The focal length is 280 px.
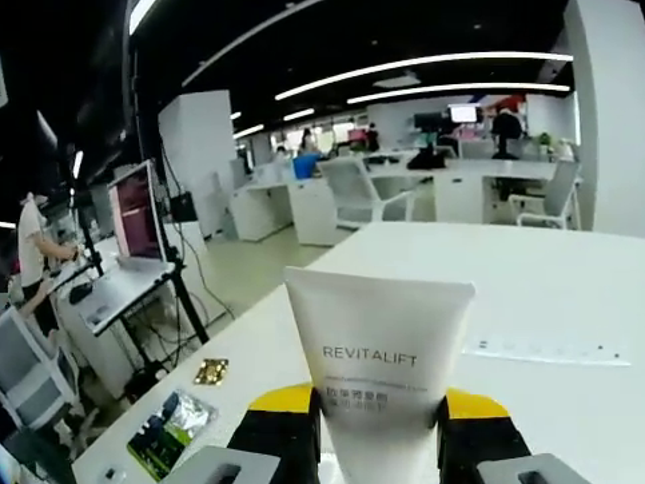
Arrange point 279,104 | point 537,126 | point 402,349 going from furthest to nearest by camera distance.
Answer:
point 279,104 → point 537,126 → point 402,349

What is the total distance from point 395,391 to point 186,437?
0.378 meters

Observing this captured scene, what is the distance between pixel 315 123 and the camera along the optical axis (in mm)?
5385

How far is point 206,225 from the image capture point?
430.4 cm

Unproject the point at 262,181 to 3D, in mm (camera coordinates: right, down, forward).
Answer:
(-754, -740, 3376)

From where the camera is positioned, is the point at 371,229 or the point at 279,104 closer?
the point at 371,229

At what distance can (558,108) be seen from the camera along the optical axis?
347.7 cm

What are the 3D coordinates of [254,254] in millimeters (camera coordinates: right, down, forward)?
(-793, 138, 3210)

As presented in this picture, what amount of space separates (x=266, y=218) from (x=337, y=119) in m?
2.806

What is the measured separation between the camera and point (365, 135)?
204.14 inches

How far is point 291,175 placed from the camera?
303.6 centimetres

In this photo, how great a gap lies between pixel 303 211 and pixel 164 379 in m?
2.514

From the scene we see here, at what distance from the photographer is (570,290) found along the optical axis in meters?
0.392

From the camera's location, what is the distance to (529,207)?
1.661 meters

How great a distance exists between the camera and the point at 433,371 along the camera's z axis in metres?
0.078

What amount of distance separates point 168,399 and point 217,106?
188.77 inches

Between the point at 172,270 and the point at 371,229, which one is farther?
the point at 371,229

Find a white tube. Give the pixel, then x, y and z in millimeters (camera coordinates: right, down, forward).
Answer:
[381, 365], at (17, 39, 82)
